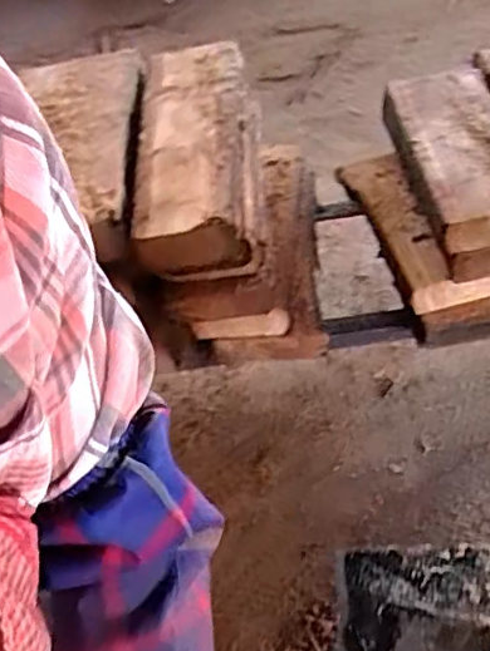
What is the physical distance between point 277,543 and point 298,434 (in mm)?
260

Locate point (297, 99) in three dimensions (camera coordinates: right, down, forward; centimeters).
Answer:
(19.1, -82.2, 260.5)

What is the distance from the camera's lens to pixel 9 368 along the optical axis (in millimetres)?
237

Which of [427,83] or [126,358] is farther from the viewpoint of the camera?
[427,83]

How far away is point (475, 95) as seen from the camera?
152.1 centimetres

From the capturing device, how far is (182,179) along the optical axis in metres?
1.212

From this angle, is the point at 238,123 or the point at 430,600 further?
the point at 238,123

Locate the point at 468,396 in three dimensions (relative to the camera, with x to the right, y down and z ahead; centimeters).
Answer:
(50.3, 16.1, 159.5)

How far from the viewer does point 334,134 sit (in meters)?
2.458

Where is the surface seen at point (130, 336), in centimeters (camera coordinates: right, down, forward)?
(-5.2, 0.5, 32.7)

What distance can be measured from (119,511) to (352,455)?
1.260m

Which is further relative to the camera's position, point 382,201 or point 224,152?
point 382,201

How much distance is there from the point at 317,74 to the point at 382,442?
163.1cm

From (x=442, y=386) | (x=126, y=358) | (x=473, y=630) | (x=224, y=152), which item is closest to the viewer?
(x=126, y=358)

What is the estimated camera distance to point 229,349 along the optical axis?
1.455 meters

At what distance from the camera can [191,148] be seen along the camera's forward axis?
1.250 metres

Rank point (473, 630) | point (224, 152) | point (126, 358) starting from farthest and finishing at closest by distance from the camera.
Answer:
point (224, 152) > point (473, 630) > point (126, 358)

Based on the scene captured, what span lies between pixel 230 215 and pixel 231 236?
0.046 m

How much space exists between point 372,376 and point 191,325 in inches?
18.83

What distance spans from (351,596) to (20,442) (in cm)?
38.4

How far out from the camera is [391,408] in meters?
1.612

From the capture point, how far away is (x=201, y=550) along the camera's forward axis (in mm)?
391

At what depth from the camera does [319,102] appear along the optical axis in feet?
8.362
